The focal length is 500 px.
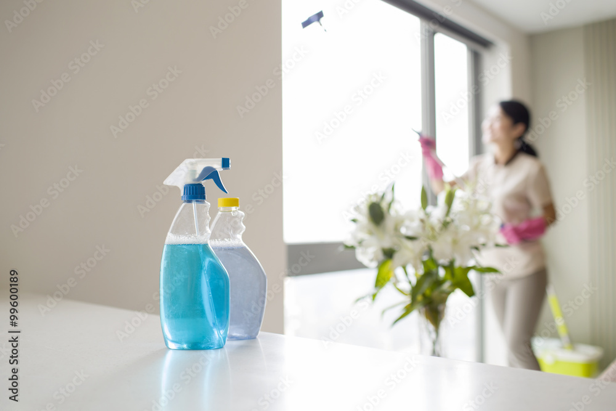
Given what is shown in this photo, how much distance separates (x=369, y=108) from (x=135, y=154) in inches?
53.6

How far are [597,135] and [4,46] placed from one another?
336 cm

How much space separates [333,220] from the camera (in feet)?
7.13

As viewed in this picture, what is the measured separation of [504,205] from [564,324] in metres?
1.40

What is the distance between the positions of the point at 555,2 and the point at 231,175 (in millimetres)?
2518

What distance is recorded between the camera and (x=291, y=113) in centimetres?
196

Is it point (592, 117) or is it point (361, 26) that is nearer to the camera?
point (361, 26)

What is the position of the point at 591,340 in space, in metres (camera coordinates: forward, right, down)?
(3.22, 1.81, 0.86)

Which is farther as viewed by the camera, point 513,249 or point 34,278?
point 513,249

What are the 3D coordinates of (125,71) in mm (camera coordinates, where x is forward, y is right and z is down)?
(1221, -442, -323)

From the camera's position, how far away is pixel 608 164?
3.24m

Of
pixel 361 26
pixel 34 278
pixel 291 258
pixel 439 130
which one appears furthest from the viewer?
pixel 439 130

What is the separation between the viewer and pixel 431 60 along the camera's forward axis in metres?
2.70

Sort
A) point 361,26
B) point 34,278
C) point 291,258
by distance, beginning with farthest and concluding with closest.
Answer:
point 361,26 → point 291,258 → point 34,278

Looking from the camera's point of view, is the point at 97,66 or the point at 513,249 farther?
the point at 513,249

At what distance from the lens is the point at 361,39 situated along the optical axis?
229 cm

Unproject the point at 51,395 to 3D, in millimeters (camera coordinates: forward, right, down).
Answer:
(449, -228, 169)

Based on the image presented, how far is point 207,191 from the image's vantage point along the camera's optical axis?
140cm

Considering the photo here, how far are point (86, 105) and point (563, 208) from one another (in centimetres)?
316

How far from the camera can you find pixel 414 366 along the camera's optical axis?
21.4 inches

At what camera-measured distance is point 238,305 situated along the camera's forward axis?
0.70 meters

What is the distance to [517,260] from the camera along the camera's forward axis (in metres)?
2.31

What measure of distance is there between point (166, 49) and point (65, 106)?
12.8 inches
